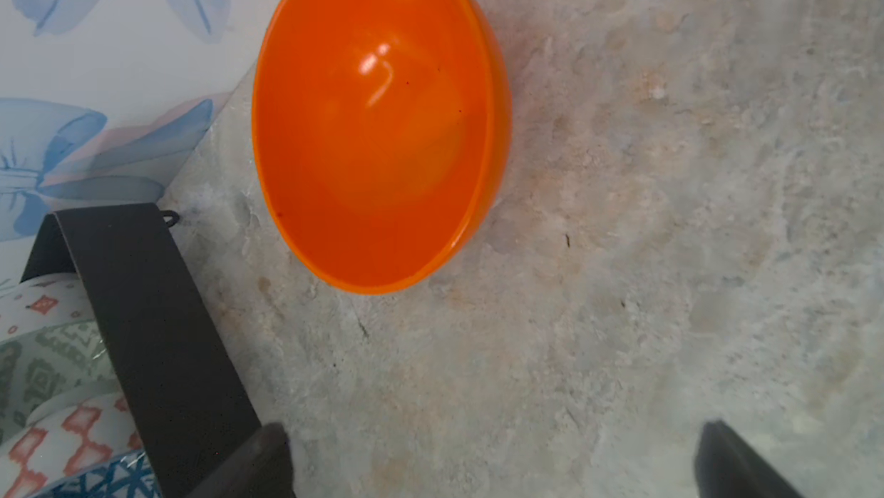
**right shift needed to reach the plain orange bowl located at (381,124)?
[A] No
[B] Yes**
A

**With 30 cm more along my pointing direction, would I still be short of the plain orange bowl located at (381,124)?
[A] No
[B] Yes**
A

